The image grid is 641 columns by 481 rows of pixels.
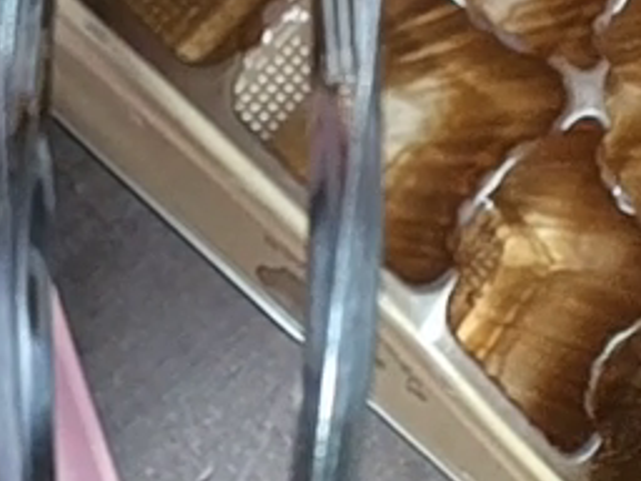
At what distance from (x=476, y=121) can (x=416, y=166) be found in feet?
0.042

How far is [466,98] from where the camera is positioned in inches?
5.66

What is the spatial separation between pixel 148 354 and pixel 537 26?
0.097 meters

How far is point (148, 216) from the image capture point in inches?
6.15

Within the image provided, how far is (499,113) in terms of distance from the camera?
0.137m

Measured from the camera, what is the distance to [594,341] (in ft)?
0.485

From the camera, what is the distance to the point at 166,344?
15.8 centimetres

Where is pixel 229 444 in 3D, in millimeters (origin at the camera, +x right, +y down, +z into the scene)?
(-17, 41, 164)

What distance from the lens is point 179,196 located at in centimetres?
14.3

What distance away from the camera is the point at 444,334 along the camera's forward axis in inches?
4.61

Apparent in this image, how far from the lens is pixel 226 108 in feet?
0.338

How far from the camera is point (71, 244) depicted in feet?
0.493

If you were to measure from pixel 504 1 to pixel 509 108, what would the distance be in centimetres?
4.5

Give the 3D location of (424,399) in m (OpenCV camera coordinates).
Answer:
(0.018, 0.026, 0.139)

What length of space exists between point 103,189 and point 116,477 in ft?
0.173

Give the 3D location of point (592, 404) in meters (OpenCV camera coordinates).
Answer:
(0.048, 0.028, 0.141)

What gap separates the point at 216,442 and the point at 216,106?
8.3 centimetres

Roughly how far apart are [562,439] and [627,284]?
0.109ft
